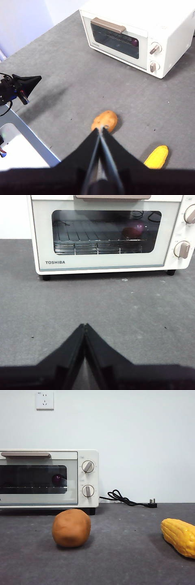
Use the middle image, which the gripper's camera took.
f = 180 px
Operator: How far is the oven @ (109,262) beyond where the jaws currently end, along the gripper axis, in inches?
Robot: ~12.2 in
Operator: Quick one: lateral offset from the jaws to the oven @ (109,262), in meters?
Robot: right by 0.056 m
